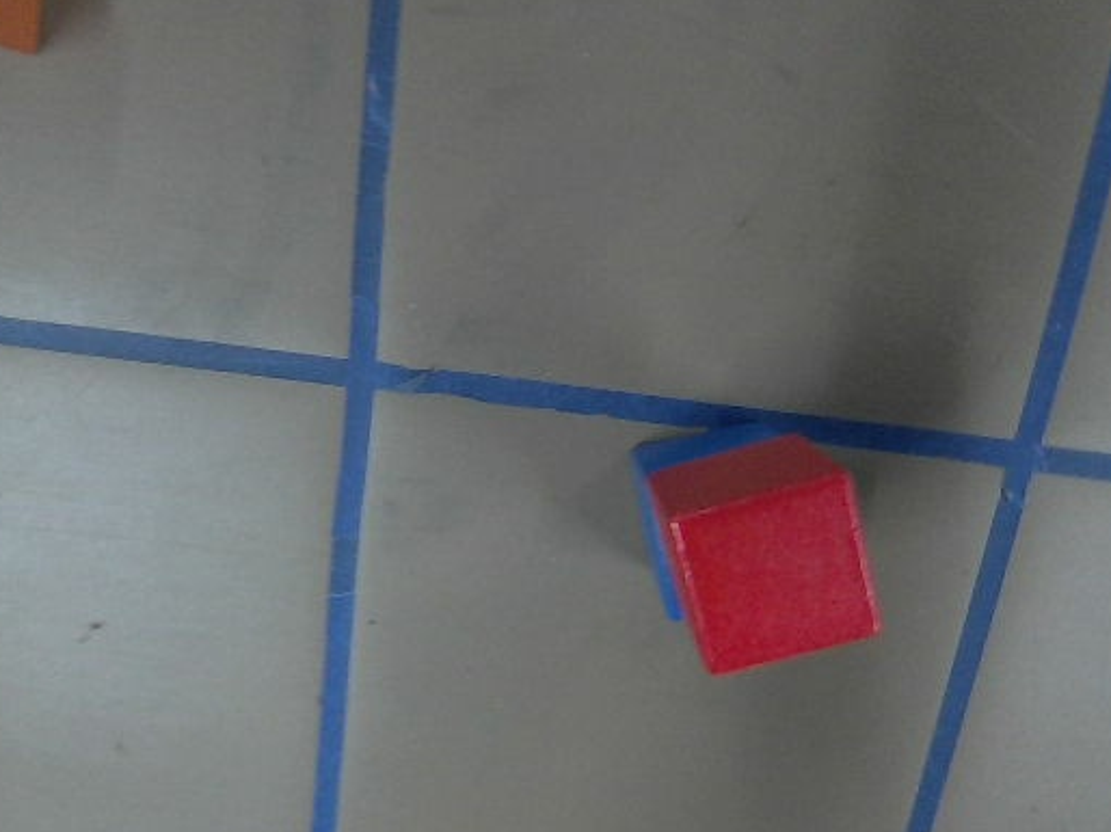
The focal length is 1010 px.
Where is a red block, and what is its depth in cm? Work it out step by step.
Pixel: (757, 517)
Opposite edges: (675, 574), (859, 527)
Size in pixels = √((859 − 675)² + (574 − 527)²) = 190 px
Physical size ≈ 5.0 cm
Distance from the camera = focal length × physical size ÷ size in pixels = 1010 × 5.0 ÷ 190 = 26.6 cm
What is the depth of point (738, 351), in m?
0.348
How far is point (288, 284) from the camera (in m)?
0.345
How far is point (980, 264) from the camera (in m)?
0.337
